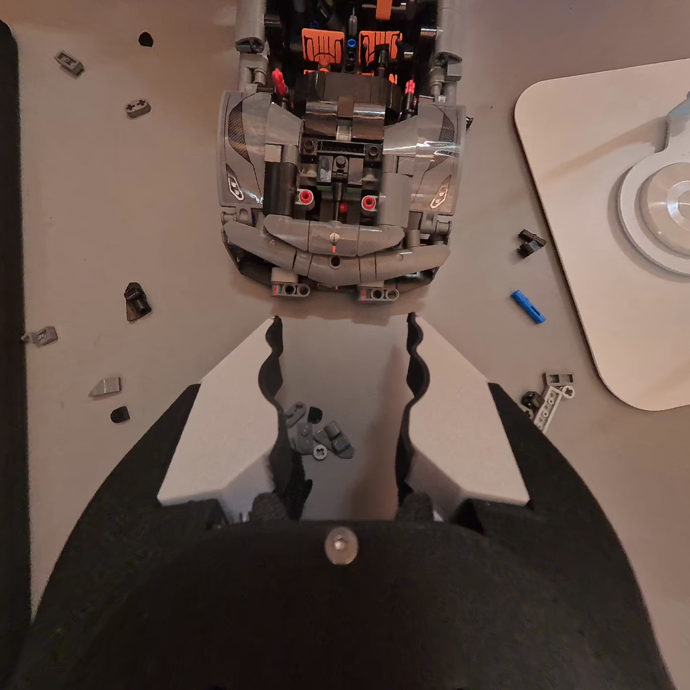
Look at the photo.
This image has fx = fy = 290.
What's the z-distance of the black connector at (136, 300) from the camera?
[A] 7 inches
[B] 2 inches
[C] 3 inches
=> A
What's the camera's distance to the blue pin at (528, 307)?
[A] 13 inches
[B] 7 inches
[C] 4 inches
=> B
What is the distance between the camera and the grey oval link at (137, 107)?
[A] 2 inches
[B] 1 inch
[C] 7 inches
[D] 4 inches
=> C
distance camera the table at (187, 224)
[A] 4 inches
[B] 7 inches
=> B
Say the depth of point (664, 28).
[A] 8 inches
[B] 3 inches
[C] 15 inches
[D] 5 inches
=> A
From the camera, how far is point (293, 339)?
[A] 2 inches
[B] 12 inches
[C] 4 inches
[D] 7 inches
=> D
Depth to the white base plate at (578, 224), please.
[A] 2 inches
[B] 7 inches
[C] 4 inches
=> B
